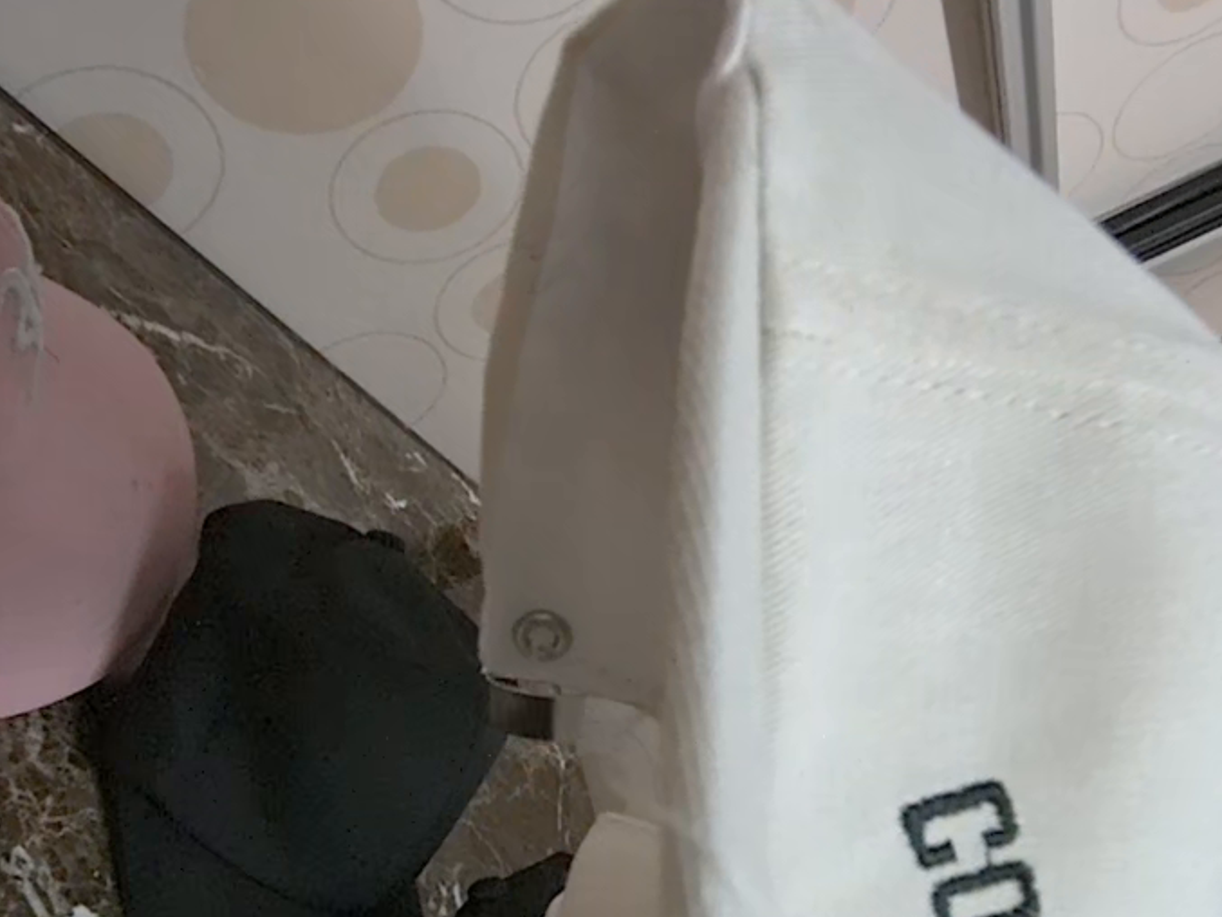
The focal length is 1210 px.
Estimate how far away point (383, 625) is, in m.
0.430
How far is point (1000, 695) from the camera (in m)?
0.119
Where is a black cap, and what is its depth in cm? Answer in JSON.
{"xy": [300, 741], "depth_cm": 41.0}
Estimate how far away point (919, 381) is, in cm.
10.7
